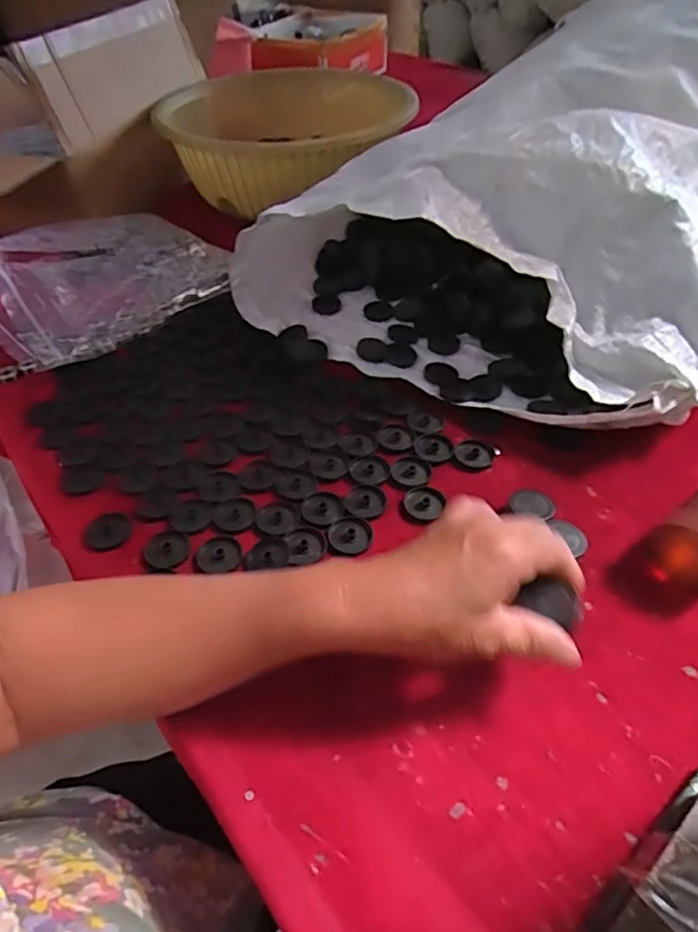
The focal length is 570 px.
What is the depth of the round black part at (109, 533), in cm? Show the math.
Edge pixels: (83, 532), (131, 532)
Real size ≈ 3.7 cm
Size in pixels = 131 − 83 = 48 px
Depth = focal length × real size ÷ size in pixels = 570 × 3.7 ÷ 48 = 43.9 cm
